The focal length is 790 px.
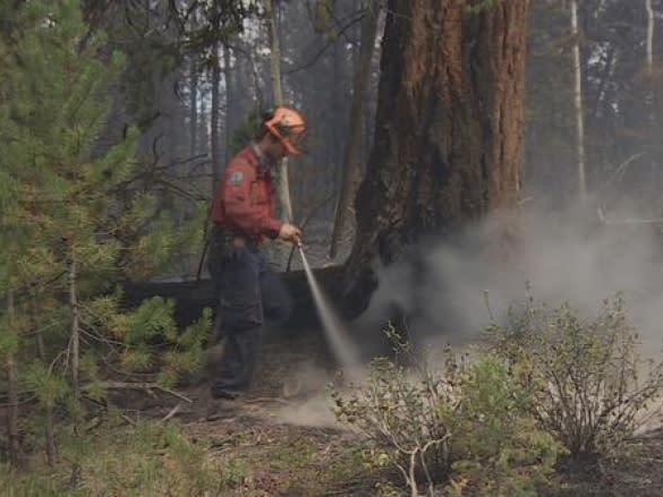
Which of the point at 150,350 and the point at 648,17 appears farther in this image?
the point at 648,17

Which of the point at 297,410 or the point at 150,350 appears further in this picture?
the point at 297,410

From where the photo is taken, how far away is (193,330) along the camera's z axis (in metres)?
3.82

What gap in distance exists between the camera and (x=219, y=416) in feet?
18.1

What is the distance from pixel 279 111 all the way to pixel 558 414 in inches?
117

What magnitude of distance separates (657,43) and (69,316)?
40431 millimetres

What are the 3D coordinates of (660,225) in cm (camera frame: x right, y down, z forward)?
(316, -22, 747)

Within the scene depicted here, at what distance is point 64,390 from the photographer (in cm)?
342

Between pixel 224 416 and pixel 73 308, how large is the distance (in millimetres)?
2173

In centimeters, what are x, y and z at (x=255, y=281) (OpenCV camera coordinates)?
(-54, 24, 564)

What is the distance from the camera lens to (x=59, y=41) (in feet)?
11.4

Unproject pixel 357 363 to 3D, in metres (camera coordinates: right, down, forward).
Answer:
(0.21, 0.93, 6.32)

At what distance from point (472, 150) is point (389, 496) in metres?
3.47

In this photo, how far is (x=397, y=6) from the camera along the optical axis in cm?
617

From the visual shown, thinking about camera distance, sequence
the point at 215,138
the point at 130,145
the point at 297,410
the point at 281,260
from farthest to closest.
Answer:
1. the point at 215,138
2. the point at 281,260
3. the point at 297,410
4. the point at 130,145

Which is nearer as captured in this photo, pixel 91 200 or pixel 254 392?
pixel 91 200

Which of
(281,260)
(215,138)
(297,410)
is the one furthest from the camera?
(215,138)

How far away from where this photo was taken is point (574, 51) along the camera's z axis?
23.5m

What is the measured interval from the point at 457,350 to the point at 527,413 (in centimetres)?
231

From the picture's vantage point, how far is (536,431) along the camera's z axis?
3227 millimetres

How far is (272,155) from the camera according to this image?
561 cm

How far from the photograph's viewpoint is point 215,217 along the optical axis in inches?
222

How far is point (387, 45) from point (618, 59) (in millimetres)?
35114
